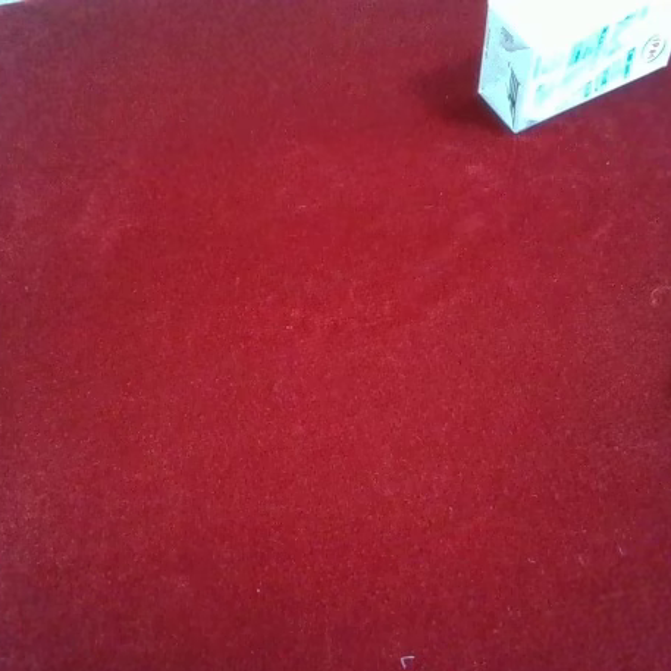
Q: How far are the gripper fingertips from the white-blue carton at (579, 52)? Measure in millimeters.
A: Right now, the white-blue carton at (579, 52) is 434 mm from the gripper tips.
